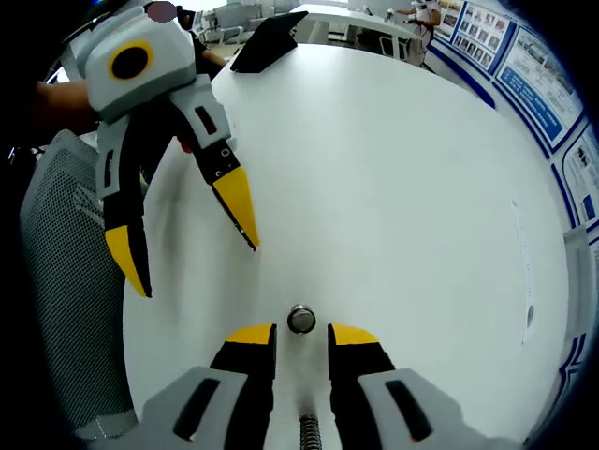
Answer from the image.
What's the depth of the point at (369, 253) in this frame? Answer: 16.8 cm
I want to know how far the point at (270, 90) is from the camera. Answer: 25.6 cm
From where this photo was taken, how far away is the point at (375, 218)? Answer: 18.0 cm
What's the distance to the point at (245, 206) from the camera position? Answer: 10.7 cm
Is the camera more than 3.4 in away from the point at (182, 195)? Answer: Yep
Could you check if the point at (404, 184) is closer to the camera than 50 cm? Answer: Yep
